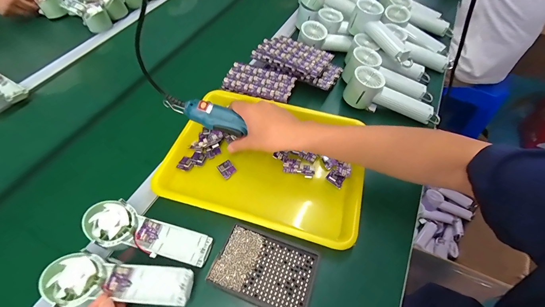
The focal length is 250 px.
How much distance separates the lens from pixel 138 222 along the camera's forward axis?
0.382 metres

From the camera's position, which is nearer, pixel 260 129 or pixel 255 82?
pixel 260 129

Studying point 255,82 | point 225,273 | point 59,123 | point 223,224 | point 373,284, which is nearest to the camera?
point 225,273

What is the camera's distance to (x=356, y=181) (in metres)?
0.418

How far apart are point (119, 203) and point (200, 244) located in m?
0.134

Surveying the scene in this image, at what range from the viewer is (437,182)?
357 millimetres

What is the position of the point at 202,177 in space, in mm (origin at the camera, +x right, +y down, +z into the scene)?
(-122, 41, 444)

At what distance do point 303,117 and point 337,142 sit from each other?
0.451 ft

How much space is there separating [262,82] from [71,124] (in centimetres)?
50.2

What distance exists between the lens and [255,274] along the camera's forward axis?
1.158 ft

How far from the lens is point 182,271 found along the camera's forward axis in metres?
0.336

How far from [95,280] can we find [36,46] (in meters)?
0.799

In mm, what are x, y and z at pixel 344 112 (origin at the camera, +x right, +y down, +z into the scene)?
(158, -91, 562)

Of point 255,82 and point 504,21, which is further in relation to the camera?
point 504,21

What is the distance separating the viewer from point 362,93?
1.630ft

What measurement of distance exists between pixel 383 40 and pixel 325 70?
14.1 centimetres

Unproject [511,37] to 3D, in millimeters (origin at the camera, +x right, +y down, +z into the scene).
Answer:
(702, -340, 748)

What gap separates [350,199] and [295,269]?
13.6 centimetres

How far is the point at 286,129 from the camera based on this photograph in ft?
1.279

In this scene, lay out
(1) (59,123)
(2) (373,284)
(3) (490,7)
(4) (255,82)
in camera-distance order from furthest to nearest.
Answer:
(3) (490,7), (1) (59,123), (4) (255,82), (2) (373,284)

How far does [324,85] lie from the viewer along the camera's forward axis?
1.767 feet

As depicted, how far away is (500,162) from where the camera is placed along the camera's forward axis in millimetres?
298

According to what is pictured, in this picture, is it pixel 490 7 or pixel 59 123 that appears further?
pixel 490 7
